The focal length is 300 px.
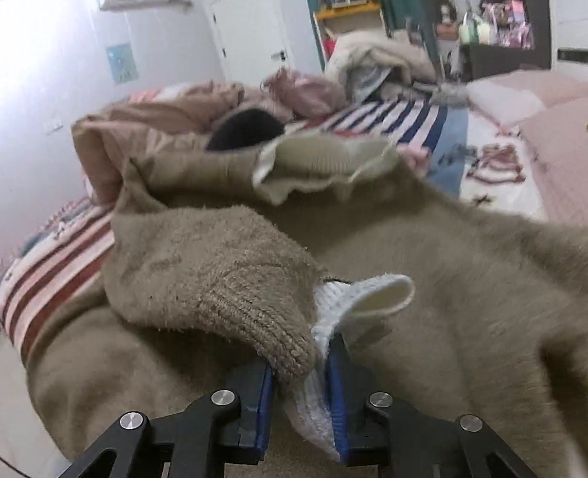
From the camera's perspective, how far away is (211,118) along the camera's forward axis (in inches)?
38.89

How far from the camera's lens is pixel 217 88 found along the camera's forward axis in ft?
3.834

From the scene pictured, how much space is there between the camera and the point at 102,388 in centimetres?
18.6

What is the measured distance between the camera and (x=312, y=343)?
0.098 metres

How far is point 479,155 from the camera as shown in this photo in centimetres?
46.9

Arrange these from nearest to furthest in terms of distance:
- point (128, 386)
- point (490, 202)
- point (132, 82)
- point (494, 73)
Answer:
point (128, 386) → point (490, 202) → point (494, 73) → point (132, 82)

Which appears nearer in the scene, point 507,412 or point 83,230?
point 507,412

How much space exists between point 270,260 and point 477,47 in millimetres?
1467

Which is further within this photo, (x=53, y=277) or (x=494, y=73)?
(x=494, y=73)

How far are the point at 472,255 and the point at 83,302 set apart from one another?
0.397 metres

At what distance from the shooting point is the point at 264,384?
0.267ft

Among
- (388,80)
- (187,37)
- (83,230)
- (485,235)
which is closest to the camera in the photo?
(485,235)

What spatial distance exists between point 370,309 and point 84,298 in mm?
329

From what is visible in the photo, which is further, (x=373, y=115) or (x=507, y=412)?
(x=373, y=115)

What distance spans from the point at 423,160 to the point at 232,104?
0.857 m

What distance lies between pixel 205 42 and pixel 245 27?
0.523 m

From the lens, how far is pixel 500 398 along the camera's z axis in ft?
0.313

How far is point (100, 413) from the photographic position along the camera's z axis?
17.3 centimetres

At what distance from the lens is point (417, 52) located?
4.829ft

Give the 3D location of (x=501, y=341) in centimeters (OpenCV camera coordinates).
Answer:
(9.8, 4.6, 11.1)

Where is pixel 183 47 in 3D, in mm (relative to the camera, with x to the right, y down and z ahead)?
(-1223, -2160, 2697)

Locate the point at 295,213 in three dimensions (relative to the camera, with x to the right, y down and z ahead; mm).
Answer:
(2, -27, 318)

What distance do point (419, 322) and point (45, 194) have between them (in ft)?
8.315
